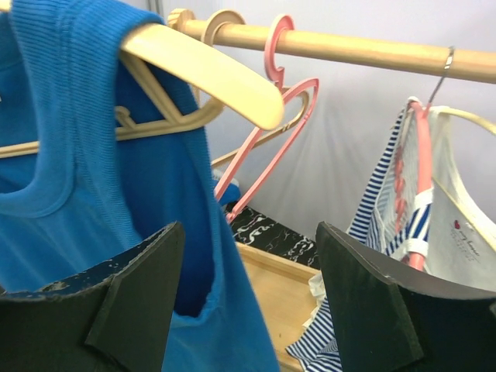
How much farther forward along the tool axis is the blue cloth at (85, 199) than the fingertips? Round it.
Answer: 3 centimeters
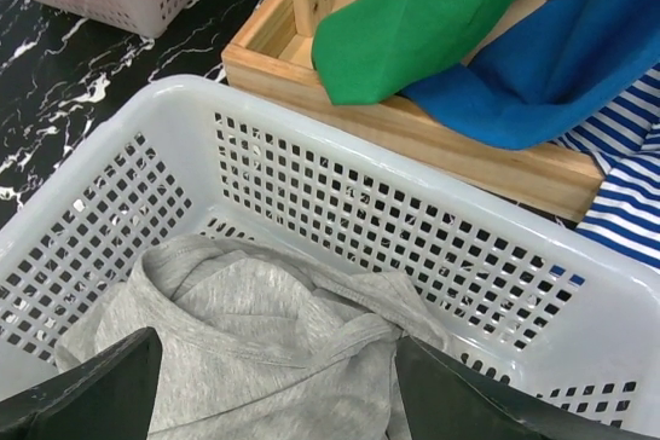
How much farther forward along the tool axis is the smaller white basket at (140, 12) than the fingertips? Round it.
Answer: 43 centimeters
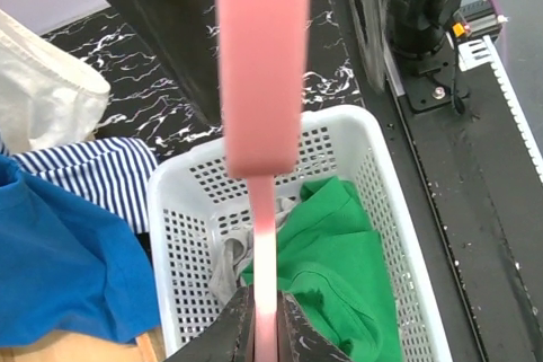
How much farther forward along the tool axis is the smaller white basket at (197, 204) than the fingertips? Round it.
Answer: 31 centimeters
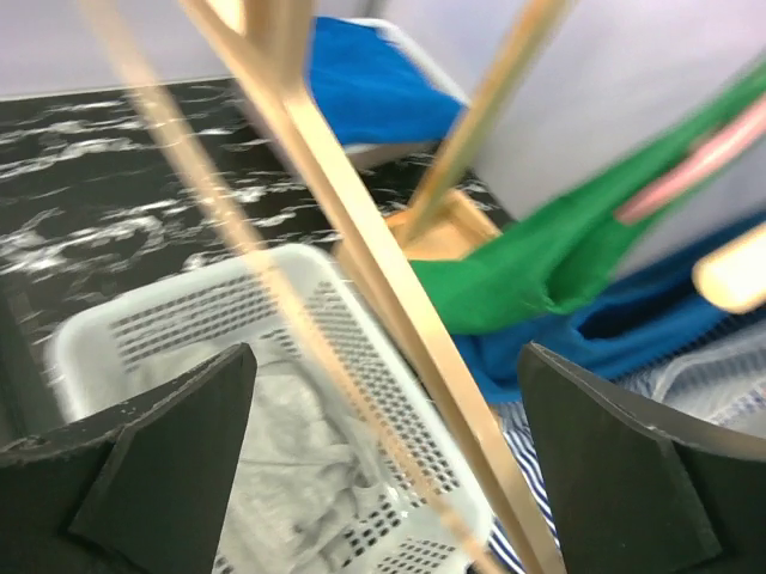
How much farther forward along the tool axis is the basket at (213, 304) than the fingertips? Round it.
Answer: 21 centimeters
